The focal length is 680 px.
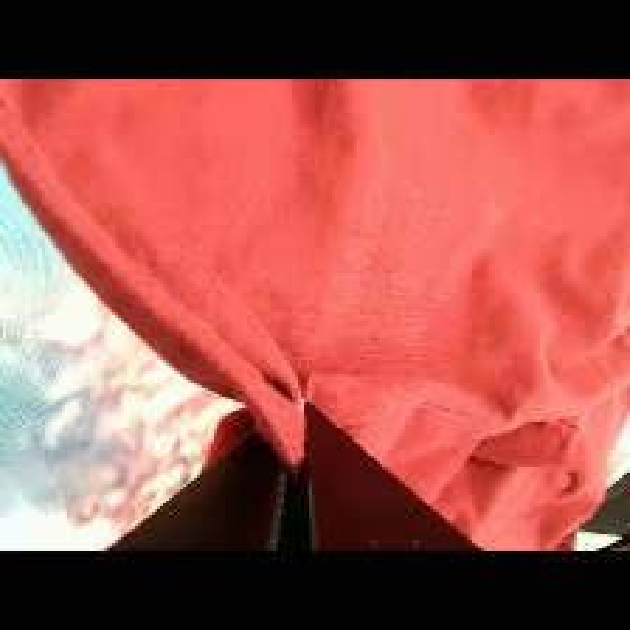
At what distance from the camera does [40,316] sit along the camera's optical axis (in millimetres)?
176

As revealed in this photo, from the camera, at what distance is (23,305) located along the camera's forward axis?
172 mm

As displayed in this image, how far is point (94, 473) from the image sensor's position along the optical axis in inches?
8.02

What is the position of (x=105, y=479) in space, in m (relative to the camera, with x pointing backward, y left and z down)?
(-0.206, 0.058, 0.047)

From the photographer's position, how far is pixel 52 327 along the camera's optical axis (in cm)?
17.8

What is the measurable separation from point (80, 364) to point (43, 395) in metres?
0.013

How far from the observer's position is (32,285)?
171 millimetres

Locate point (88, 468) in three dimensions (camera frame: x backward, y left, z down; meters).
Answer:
(-0.201, 0.061, 0.042)

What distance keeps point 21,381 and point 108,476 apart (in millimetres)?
45

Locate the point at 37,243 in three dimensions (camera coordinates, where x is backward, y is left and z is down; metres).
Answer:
(-0.168, 0.064, -0.021)

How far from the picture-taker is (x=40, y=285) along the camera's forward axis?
173mm

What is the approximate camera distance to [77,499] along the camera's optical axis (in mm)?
203

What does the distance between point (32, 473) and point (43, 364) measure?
0.111ft

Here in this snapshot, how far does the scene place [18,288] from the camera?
169 mm

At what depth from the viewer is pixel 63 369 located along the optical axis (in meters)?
0.185
